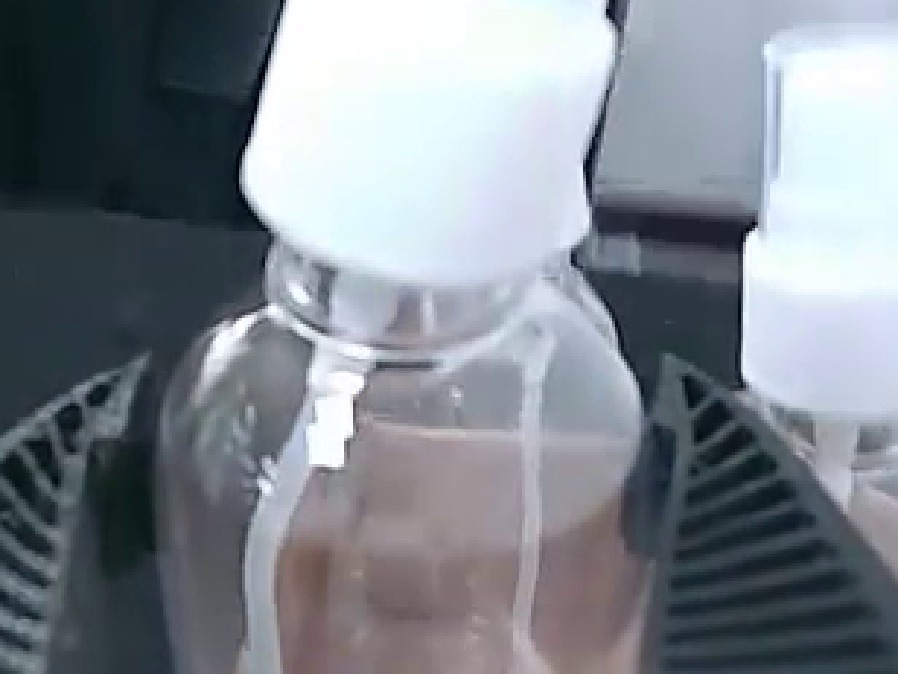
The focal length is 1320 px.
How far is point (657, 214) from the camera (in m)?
1.548
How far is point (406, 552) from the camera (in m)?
0.108
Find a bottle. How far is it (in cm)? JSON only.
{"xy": [400, 444], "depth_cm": 10.6}
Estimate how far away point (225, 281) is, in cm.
34.1
